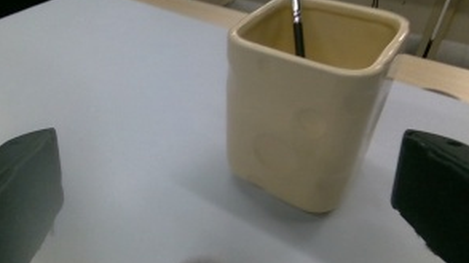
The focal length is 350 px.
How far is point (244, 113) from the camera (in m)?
0.202
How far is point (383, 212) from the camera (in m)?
0.220
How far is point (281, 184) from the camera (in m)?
0.215
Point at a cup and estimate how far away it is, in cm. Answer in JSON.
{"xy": [310, 121], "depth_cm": 17.6}
